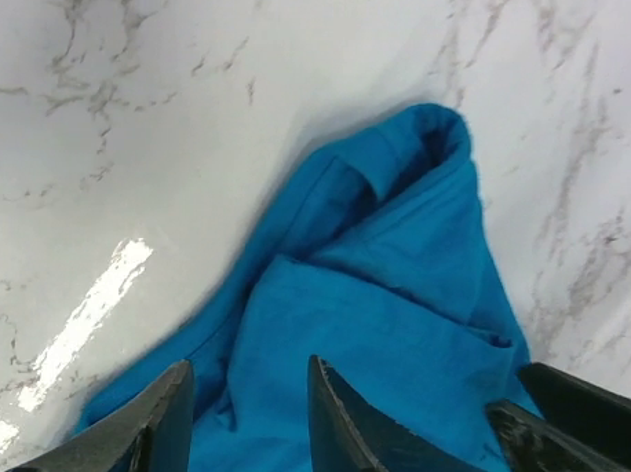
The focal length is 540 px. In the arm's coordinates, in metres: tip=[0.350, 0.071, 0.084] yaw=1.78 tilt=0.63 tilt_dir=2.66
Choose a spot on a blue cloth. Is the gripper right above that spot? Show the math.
Blue cloth: at (365, 270)
Where the gripper would land: (169, 287)
Gap right in the picture: about 0.079 m
Gap up in the picture: about 0.002 m
Picture right, in the arm's axes = (cos(yaw), sin(yaw)) = (cos(1.78), sin(1.78)) = (-0.208, 0.978)
Picture up, in the arm's axes = (-sin(yaw), cos(yaw)) = (-0.978, -0.208)
Move = gap right * picture right + gap up * picture up = 0.079 * (-0.208, 0.978) + 0.002 * (-0.978, -0.208) = (-0.018, 0.077) m
Goal = tip + move = (0.350, 0.071) + (-0.018, 0.077) = (0.332, 0.148) m
Distance to move = sqrt((-0.018)^2 + 0.077^2) = 0.079 m
Lined up (within 0.02 m)? 0.079 >= 0.02, so no
